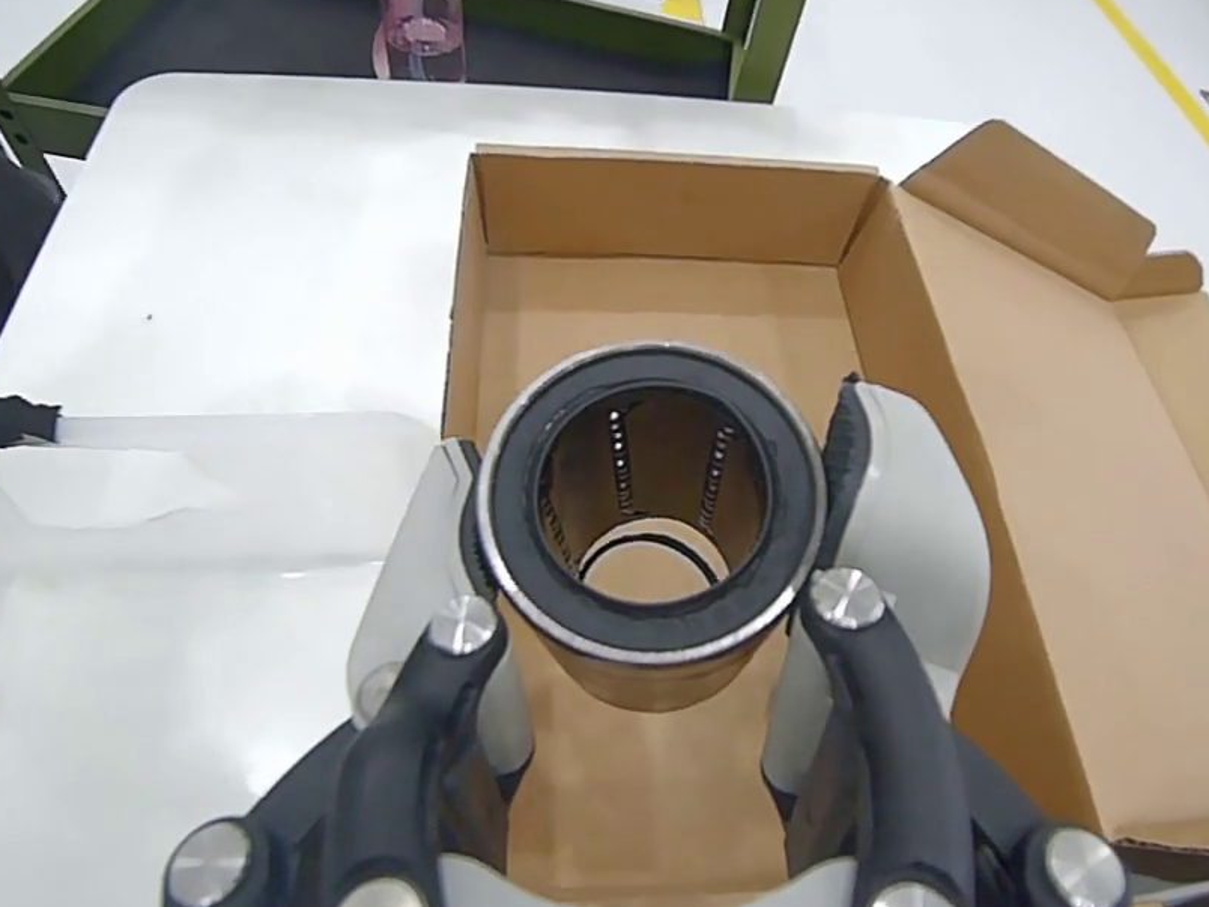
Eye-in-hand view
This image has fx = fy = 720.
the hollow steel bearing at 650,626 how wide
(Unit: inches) I'd say 2.1 in.
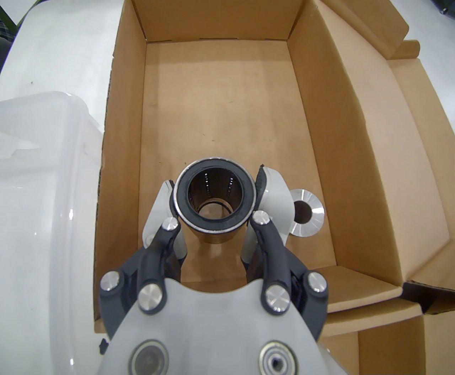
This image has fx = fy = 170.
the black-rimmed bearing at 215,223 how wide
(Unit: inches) I'd say 2.0 in.
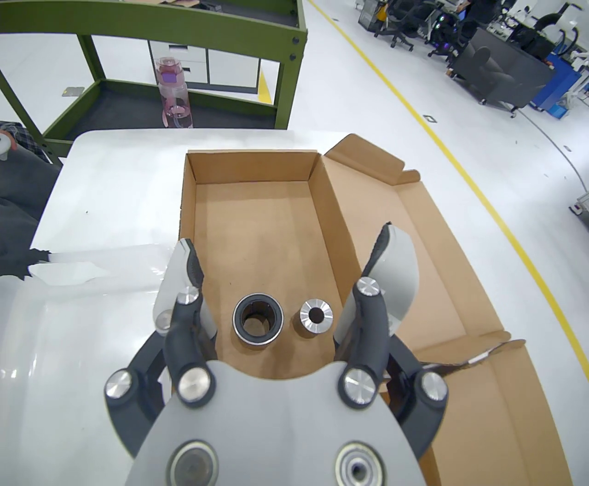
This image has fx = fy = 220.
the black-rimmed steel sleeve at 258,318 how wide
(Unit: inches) I'd say 2.0 in.
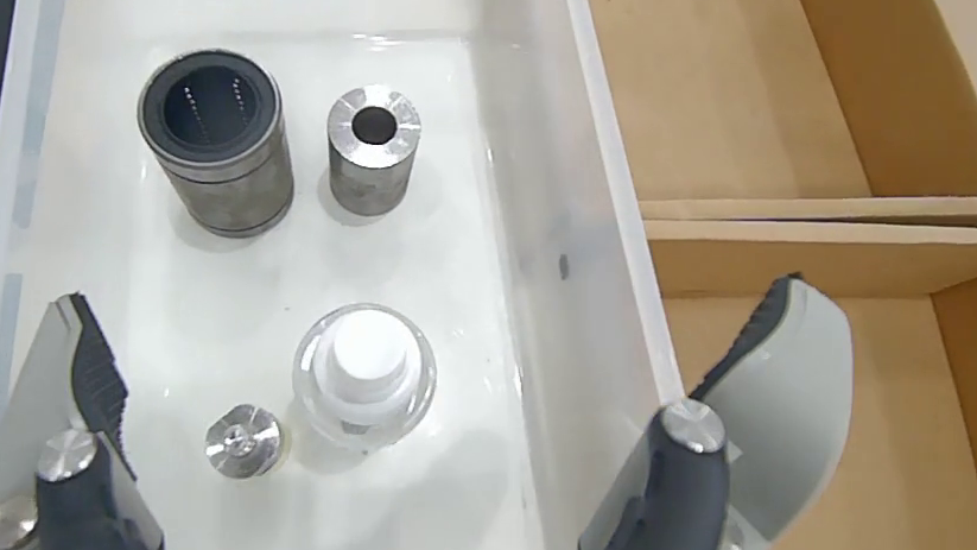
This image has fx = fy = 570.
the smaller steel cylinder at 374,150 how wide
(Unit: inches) I'd say 1.4 in.
